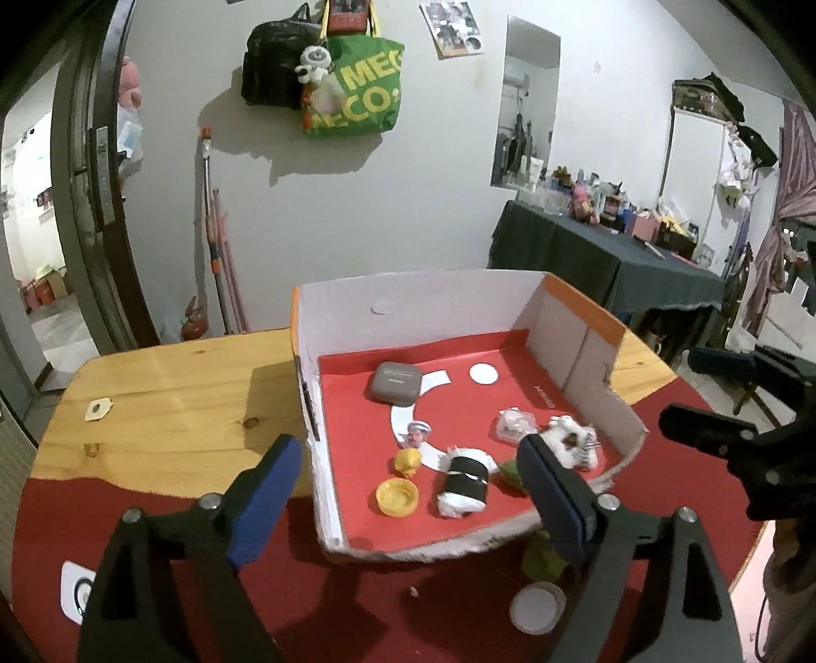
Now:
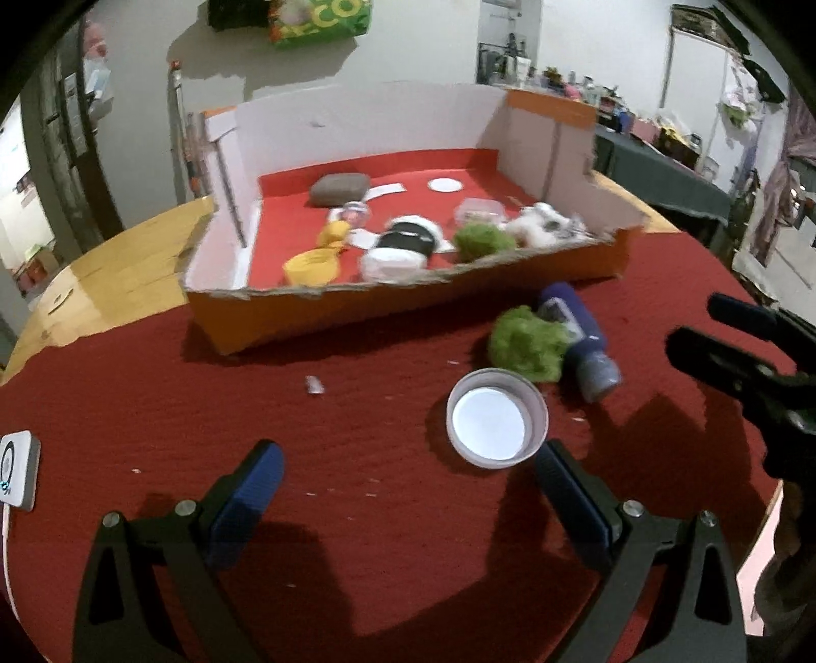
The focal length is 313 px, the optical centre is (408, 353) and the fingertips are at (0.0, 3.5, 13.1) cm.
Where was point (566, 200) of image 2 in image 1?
[585, 402]
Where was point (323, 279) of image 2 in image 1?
[409, 512]
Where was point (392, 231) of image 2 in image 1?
[458, 471]
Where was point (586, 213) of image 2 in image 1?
[599, 422]
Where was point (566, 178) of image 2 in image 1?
[587, 381]
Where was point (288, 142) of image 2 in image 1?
[348, 327]
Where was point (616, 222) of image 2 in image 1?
[622, 434]
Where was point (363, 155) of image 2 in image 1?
[414, 343]
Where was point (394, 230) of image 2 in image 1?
[460, 470]
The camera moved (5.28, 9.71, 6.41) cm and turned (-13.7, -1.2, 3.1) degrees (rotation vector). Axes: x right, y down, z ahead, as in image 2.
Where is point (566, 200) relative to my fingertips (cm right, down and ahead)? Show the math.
Match in image 1: (585, 402)
Lens distortion: too large to triangulate
Estimated depth ~ 21.9 cm
Right of the camera ~ 13.5 cm
Down from the camera ~ -13.1 cm
Offset = (right, down, depth) - fingertips = (13.5, -13.1, 21.9) - (0.0, 3.5, 13.1) = (13.5, -16.6, 8.8) cm
Between the fingers? no
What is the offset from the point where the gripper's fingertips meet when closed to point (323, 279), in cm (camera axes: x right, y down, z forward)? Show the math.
Match in image 1: (409, 512)
Lens distortion: too large to triangulate
Estimated depth ~ 15.3 cm
Right of the camera ~ -4.4 cm
Down from the camera ~ -3.8 cm
Offset = (right, down, depth) - fingertips = (-4.4, -3.8, 15.3) - (0.0, 3.5, 13.1) = (-4.4, -7.3, 2.2) cm
Between the fingers? no
